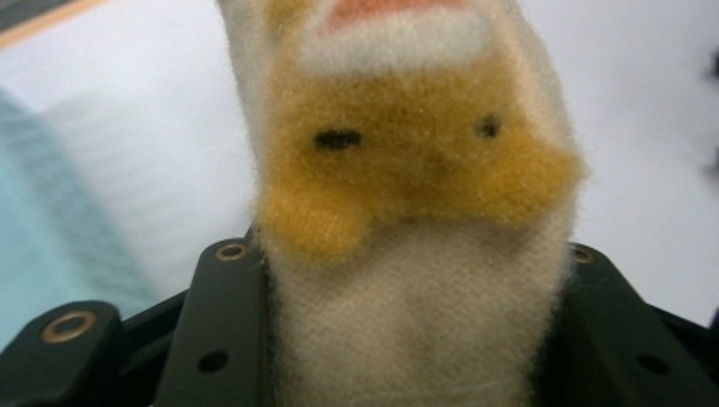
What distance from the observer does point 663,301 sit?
0.214m

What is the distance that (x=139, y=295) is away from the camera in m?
0.204

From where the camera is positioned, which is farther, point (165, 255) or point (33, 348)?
point (165, 255)

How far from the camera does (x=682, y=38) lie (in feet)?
0.935

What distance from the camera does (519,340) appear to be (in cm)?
6.5

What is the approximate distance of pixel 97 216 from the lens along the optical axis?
0.221 metres

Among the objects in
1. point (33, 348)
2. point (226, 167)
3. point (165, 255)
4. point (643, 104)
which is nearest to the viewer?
point (33, 348)

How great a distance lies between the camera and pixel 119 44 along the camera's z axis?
0.888 ft

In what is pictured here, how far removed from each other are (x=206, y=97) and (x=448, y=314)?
0.246 m

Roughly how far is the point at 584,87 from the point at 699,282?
14.5 cm

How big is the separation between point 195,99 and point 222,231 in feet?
0.331

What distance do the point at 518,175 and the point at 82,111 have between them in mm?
294

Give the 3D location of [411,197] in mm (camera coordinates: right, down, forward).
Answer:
(9, -1, 59)

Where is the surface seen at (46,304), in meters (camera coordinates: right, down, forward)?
(-0.171, 0.056, 0.200)

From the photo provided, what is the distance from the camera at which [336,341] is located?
0.064 m

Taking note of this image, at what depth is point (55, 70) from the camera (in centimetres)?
26.0

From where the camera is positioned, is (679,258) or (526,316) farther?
(679,258)
